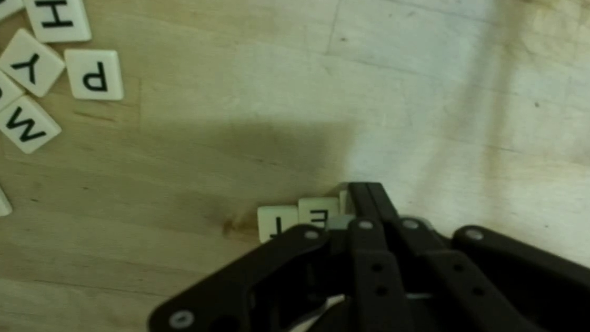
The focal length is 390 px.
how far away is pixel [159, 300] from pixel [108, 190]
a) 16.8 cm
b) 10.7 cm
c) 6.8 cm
c
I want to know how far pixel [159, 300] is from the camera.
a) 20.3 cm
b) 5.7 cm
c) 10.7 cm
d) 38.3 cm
a
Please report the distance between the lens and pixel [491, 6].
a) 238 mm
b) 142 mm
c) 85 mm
b
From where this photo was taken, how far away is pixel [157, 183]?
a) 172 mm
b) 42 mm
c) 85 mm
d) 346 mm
a
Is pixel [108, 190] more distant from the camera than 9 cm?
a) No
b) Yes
b
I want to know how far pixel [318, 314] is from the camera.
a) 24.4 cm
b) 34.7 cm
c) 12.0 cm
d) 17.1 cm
c
